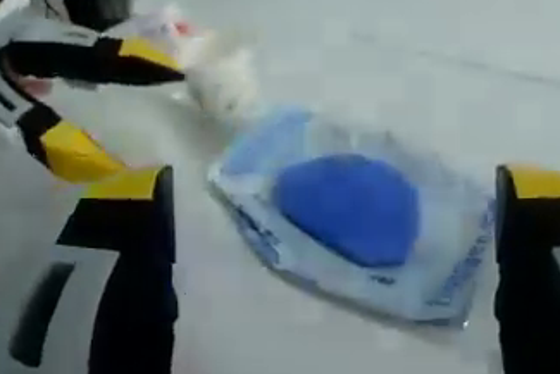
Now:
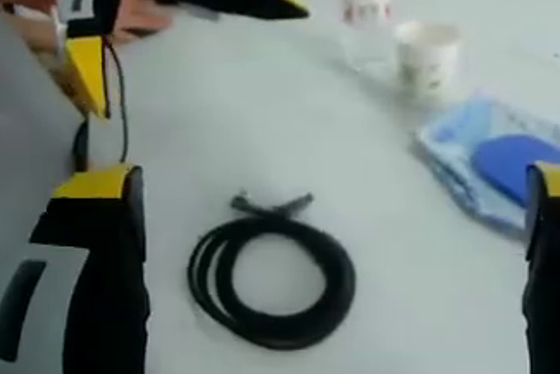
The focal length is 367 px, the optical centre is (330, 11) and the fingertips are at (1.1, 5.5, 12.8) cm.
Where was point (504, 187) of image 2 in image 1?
[306, 227]
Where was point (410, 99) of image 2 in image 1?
[214, 125]
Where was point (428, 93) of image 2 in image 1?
[228, 117]
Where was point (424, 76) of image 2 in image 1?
[213, 100]
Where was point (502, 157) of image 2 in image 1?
[309, 188]
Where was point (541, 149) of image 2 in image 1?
[363, 168]
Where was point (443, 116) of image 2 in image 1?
[238, 144]
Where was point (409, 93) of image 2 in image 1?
[211, 120]
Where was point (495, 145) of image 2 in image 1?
[301, 173]
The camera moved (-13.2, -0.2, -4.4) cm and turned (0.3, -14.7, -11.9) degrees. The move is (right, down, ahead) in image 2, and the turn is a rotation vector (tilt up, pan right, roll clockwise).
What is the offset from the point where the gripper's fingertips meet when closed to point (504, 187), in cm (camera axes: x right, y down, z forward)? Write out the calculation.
Match in image 1: (306, 227)
Lens distortion: too large to triangulate
Estimated depth ≈ 25.2 cm
Right of the camera ≈ 14.3 cm
Down from the camera ≈ 14.5 cm
From the fingertips = (right, down, depth) - fingertips = (14.3, 14.5, 25.2) - (1.1, 5.5, 12.8) = (13.2, 9.0, 12.4) cm
Would closing now pinch that exact spot? no
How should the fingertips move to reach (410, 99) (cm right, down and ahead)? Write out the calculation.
Match in image 1: (214, 125)
Lens distortion: too large to triangulate
Estimated depth ≈ 38.3 cm
Right of the camera ≈ 8.8 cm
Down from the camera ≈ 9.5 cm
From the fingertips = (right, down, depth) - fingertips = (8.8, 9.5, 38.3) - (1.1, 5.5, 12.8) = (7.7, 4.0, 25.5) cm
Would closing now pinch that exact spot? no
